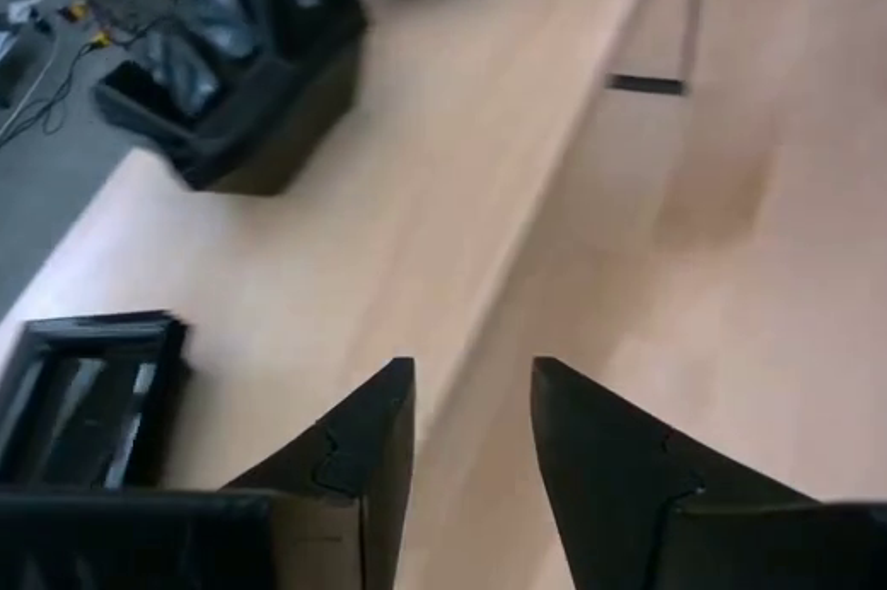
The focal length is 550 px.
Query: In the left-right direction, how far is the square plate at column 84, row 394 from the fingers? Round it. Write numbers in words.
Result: left: five inches
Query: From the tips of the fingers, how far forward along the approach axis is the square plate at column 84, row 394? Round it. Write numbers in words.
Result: two inches
